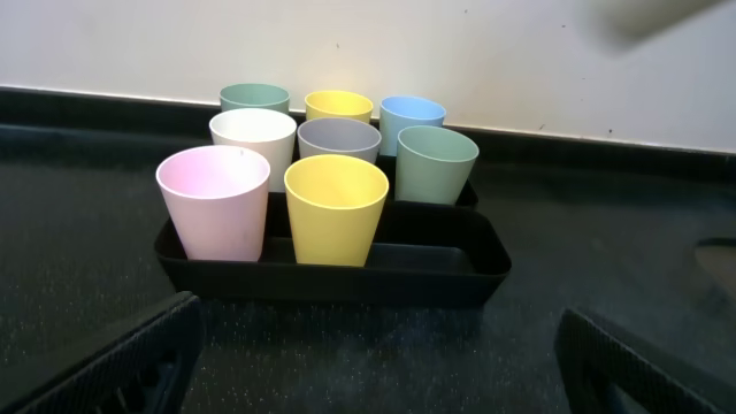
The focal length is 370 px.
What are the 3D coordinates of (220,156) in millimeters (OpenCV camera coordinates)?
(-112, -40, 293)

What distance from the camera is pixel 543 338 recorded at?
289mm

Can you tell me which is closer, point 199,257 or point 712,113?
point 199,257

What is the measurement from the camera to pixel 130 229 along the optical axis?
0.33 m

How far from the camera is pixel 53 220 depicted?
12.99 inches

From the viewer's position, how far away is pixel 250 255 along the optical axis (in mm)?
291

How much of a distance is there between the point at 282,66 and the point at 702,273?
52.6cm

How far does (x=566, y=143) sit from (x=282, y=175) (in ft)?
1.36

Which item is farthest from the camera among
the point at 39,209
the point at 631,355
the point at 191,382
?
the point at 39,209

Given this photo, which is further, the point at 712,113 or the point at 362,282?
the point at 712,113

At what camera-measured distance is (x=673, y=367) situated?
2.35 inches

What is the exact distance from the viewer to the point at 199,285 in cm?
27.0

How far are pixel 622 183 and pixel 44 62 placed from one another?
0.79m

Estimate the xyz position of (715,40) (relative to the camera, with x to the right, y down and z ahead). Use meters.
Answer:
(0.444, -0.209, 0.465)

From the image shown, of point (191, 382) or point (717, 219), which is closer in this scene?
point (191, 382)

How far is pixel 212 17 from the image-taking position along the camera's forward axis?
432 millimetres

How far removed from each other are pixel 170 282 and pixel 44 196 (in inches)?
7.27

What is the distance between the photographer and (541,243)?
39.8cm

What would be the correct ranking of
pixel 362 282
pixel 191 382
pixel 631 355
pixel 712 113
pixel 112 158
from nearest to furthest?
pixel 631 355
pixel 191 382
pixel 362 282
pixel 112 158
pixel 712 113

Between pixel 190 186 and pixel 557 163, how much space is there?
1.633 ft

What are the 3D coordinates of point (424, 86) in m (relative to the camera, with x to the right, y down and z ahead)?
(0.084, -0.160, 0.493)

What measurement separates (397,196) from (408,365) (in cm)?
17.5

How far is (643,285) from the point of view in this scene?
0.36 metres
